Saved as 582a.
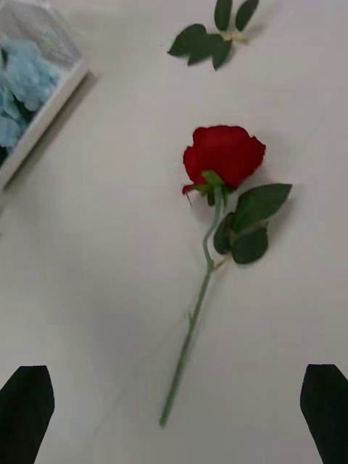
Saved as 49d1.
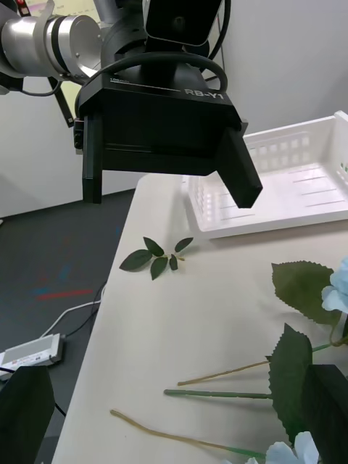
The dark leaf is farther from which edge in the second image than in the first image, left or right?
right
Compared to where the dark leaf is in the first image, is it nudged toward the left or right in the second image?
left
